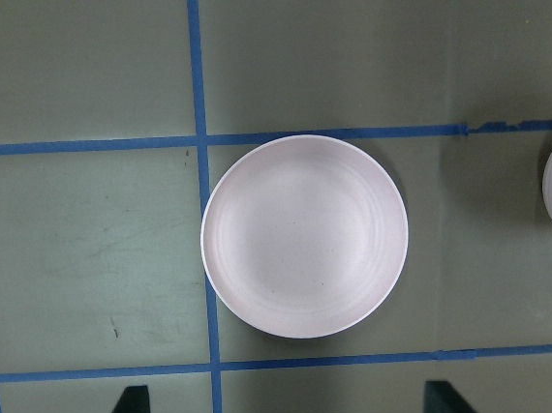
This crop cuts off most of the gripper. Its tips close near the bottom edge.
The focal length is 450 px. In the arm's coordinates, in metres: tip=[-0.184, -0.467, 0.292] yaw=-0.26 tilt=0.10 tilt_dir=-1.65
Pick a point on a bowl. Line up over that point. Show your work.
Bowl: pixel (305, 226)
Going straight down, the gripper lands at: (255, 232)
Gap right in the picture ≈ 0.050 m
Gap up in the picture ≈ 0.005 m
Picture right, in the arm's axes = (cos(yaw), sin(yaw)) = (cos(-0.26), sin(-0.26)) = (0.966, -0.257)
Picture up, in the arm's axes = (-sin(yaw), cos(yaw)) = (0.257, 0.966)
Move = gap right × picture right + gap up × picture up = 0.050 × (0.966, -0.257) + 0.005 × (0.257, 0.966) = (0.050, -0.008) m
Target = tip + move = (-0.184, -0.467) + (0.050, -0.008) = (-0.134, -0.475) m
Length of the move = √(0.050² + (-0.008)²) = 0.051 m
Lined up already (within 0.02 m)? 0.051 ≥ 0.02, so no
